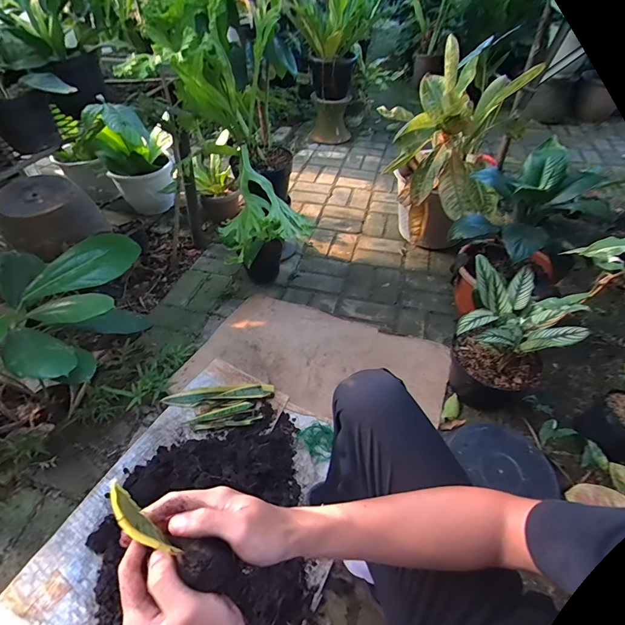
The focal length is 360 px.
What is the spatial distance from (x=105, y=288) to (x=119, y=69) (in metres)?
0.784

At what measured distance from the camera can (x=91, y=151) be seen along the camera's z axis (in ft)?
5.189

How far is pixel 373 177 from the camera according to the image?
197.3 cm

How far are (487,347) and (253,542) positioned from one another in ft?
2.680

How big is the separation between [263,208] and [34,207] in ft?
2.372

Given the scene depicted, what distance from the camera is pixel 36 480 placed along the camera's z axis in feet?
2.795

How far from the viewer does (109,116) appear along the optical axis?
2.270ft

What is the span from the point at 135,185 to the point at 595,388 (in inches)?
73.60

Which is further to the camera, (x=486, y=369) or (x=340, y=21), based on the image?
(x=340, y=21)

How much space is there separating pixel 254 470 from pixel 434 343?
658 millimetres

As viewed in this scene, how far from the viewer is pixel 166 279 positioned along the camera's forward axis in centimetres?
139.2

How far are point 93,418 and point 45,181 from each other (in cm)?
84.7

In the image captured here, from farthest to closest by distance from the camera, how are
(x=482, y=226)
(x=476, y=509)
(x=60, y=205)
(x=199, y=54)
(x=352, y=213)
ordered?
1. (x=352, y=213)
2. (x=60, y=205)
3. (x=482, y=226)
4. (x=199, y=54)
5. (x=476, y=509)

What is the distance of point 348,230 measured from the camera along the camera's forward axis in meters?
1.637

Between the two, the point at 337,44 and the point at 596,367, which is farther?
the point at 337,44

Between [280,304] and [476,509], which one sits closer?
[476,509]

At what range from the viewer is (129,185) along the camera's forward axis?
1584 millimetres

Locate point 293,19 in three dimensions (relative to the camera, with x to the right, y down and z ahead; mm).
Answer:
(-115, -1774, 2159)

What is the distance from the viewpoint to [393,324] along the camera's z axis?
1209 mm

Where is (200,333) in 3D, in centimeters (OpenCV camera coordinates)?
(-36.9, 7.1, 117.3)

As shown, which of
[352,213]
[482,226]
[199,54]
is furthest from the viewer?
[352,213]

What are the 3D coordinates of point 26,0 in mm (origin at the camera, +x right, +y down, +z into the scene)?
(-640, -699, 799)

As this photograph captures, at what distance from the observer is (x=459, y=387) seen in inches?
38.99
